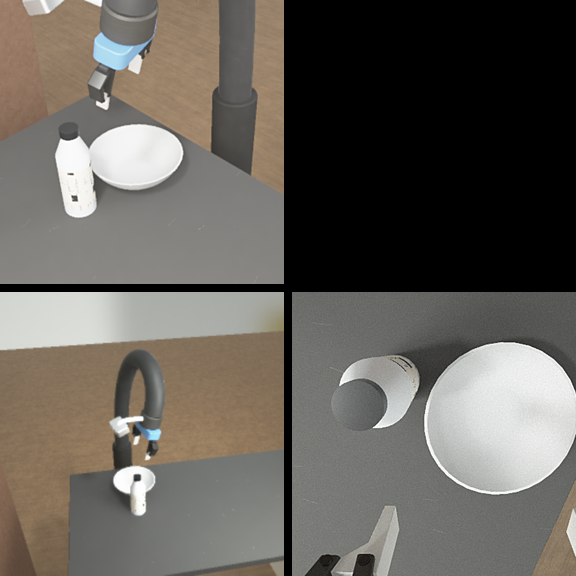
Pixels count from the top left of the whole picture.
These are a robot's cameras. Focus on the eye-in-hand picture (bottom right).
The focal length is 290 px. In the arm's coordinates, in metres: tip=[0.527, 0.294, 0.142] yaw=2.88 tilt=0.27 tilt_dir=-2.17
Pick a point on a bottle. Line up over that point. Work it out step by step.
Bottle: at (369, 398)
Spot straight below the gripper: (457, 423)
Gap right in the picture ≈ -0.062 m
Gap up in the picture ≈ 0.055 m
Picture right, in the arm's axes = (cos(yaw), sin(yaw)) = (cos(2.88), sin(2.88)) = (-0.966, 0.259)
Picture up, in the arm's axes = (-sin(yaw), cos(yaw)) = (-0.259, -0.966)
Move = gap right × picture right + gap up × picture up = -0.062 × (-0.966, 0.259) + 0.055 × (-0.259, -0.966) = (0.046, -0.069) m
New position = tip + move = (0.527, 0.294) + (0.046, -0.069) = (0.573, 0.225) m
Distance to move = √(0.046² + (-0.069)²) = 0.083 m
Already lined up (within 0.02 m)? 0.083 ≥ 0.02, so no
